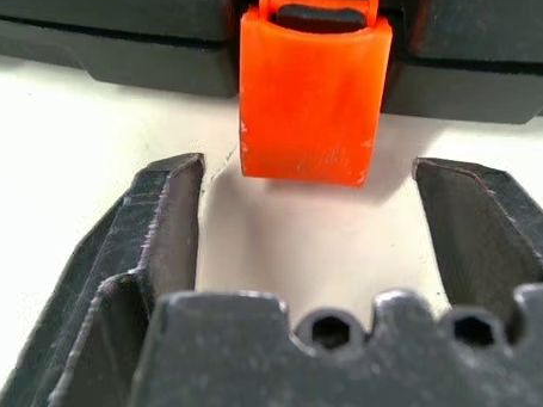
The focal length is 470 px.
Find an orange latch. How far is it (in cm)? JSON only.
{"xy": [312, 86], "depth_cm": 8.6}
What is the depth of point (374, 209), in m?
0.114
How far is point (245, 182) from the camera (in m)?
0.118
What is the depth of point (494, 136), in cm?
11.8
